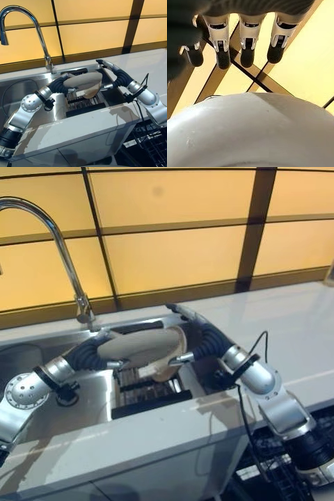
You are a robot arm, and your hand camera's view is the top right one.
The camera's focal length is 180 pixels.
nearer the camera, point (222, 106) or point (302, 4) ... point (302, 4)
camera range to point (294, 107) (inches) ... 6.0
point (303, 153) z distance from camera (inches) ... 6.1
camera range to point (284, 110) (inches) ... 5.9
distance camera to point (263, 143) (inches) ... 5.8
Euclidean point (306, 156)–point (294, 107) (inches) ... 1.8
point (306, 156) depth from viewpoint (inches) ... 6.2
